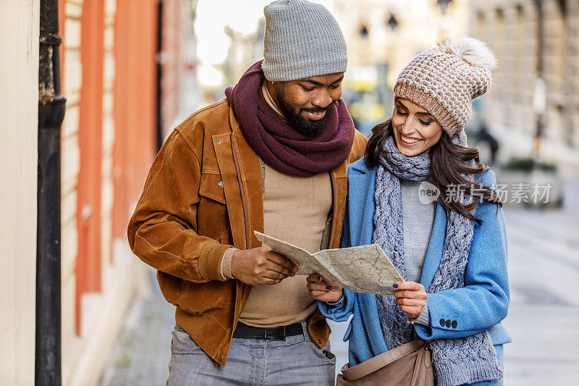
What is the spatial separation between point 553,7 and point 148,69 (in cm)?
1548

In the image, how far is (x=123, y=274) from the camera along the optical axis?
7.29 meters

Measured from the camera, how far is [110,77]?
683cm

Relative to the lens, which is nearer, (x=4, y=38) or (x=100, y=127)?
(x=4, y=38)

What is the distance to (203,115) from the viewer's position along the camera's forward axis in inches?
117

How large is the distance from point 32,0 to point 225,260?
4.13 ft

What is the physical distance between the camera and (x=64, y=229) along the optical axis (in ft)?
15.4

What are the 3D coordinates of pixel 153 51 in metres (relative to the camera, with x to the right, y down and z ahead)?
(-2.15, -2.23, 12.12)

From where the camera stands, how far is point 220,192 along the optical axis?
114 inches

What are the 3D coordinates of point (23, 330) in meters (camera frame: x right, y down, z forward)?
(-1.05, 0.54, 3.04)

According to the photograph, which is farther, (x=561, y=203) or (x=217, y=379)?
(x=561, y=203)

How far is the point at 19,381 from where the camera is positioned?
3.03m

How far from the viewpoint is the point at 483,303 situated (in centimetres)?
263

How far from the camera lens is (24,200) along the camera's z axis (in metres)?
2.97

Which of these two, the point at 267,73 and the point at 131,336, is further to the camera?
the point at 131,336

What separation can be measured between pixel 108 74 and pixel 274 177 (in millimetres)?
4171

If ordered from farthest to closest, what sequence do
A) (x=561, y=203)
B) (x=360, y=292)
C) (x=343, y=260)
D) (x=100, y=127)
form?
(x=561, y=203) > (x=100, y=127) > (x=360, y=292) > (x=343, y=260)

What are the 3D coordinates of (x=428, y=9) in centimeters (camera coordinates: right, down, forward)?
(902, -1190, 4988)

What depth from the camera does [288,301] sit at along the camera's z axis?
2.99 metres

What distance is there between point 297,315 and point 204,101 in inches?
1404

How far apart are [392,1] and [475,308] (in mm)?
46068

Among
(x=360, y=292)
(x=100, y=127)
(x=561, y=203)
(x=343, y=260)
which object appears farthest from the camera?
(x=561, y=203)

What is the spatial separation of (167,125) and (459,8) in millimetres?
32630
